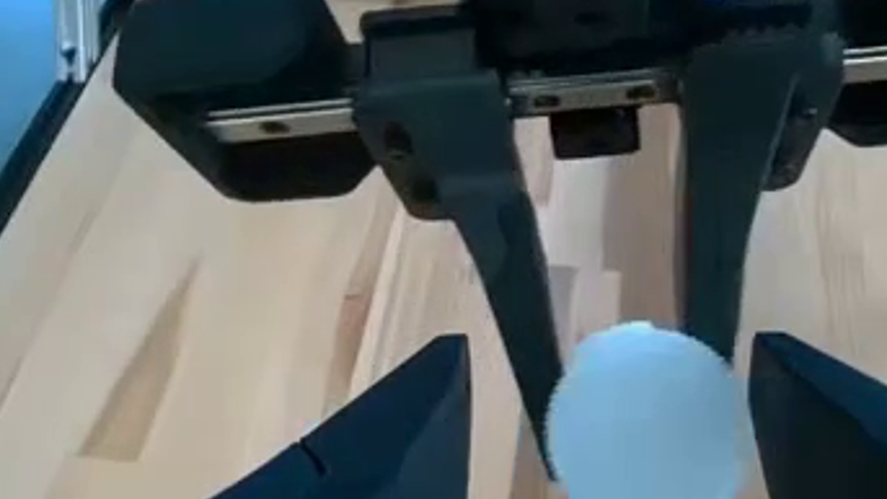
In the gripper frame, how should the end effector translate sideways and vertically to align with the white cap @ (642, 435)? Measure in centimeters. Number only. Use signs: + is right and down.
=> 0.5, 2.2
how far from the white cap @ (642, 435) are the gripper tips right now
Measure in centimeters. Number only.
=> 2.7
